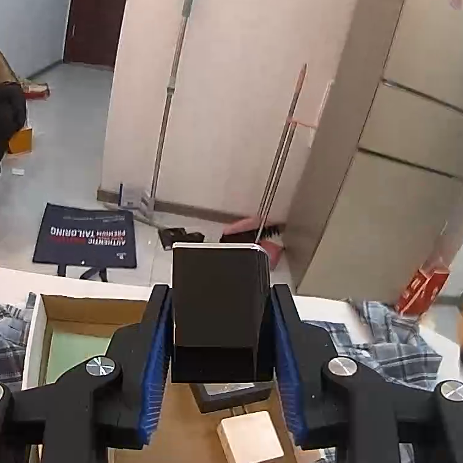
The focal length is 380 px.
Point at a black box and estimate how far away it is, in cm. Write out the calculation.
Pixel: (219, 305)
Edge pixels: (172, 314), (271, 314)
Apparent span = 271 − 172 = 99 px
Real span ≈ 2.8 cm
Distance = focal length × real span / apparent span = 380 × 2.8 / 99 = 10.7 cm
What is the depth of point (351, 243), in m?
1.395
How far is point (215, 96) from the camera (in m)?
1.585
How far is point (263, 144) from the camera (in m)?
1.695
